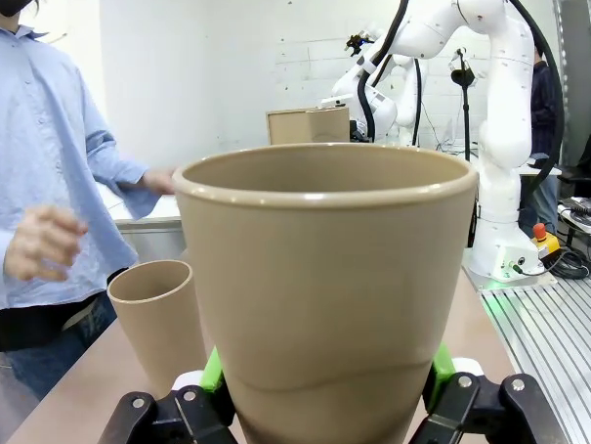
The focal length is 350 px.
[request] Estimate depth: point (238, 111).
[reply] approximately 3.343 m
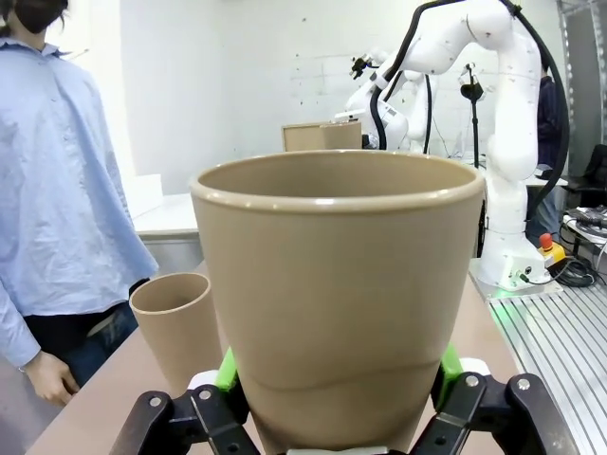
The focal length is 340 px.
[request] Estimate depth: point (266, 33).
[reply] approximately 2.926 m
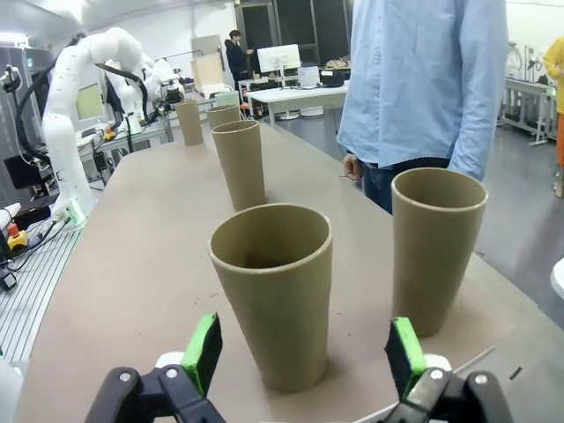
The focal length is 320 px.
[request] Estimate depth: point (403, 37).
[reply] approximately 0.552 m
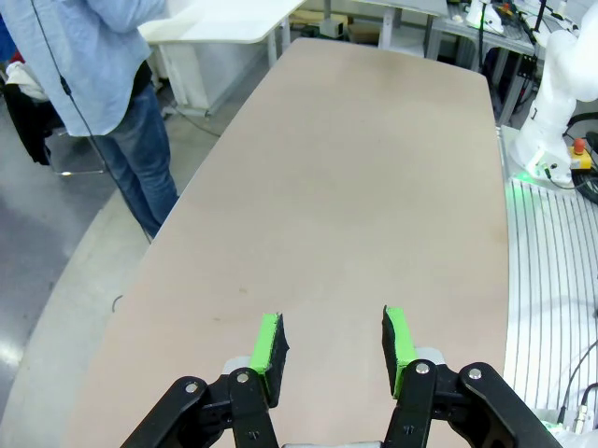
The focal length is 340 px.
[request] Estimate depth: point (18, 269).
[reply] approximately 1.580 m
